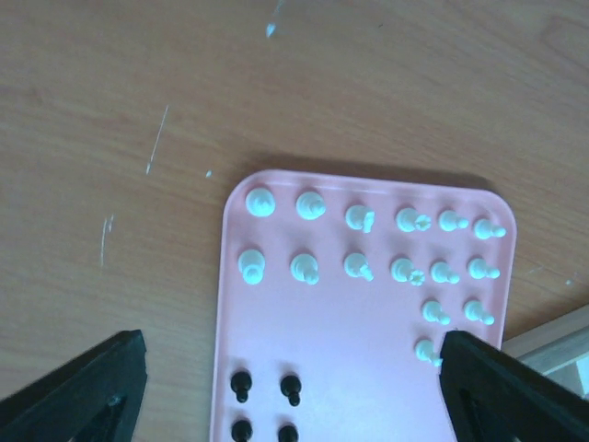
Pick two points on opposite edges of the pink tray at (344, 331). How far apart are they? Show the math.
True size ≈ 21.9 cm
Opposite edges: (218, 304), (503, 321)
Size in pixels = √((503 − 218)² + (321 − 304)²) = 286 px
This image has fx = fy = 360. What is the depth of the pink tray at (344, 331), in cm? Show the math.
Depth = focal length × true size / size in pixels = 360 × 21.9 / 286 = 27.6 cm
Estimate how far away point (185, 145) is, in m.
0.245
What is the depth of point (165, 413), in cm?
26.1
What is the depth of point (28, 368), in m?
0.244
